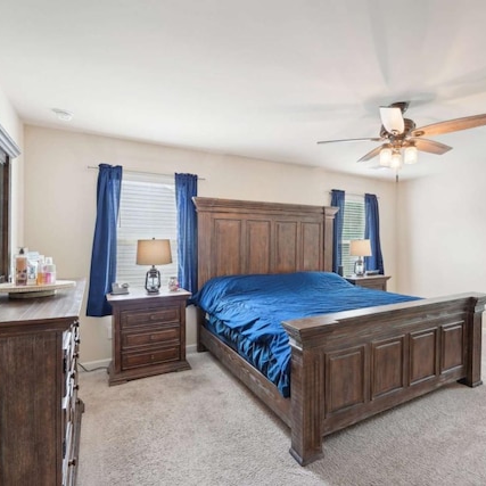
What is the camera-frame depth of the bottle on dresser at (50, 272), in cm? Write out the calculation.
Edge pixels: (47, 256), (50, 284)
Actual size parallel to the image plane ≈ 15.5 cm
Apparent size = √((50 - 47)² + (284 - 256)²) = 28 px
Focal length ≈ 310 px
Distance = focal length · actual size / apparent size = 310 · 15.5 / 28 = 171.6 cm
